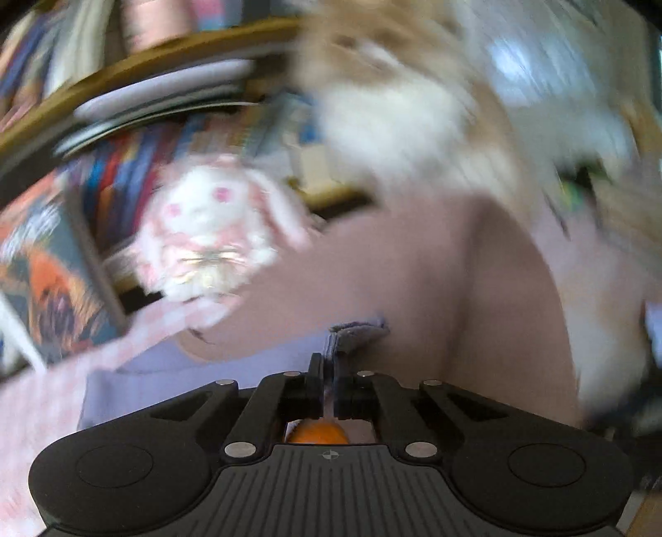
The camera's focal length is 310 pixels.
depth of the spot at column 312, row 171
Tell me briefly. Estimated at 48 cm.
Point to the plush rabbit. column 207, row 223
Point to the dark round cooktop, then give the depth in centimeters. No dark round cooktop in view, so I can't say.
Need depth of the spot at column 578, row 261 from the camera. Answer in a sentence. I'd estimate 31 cm.
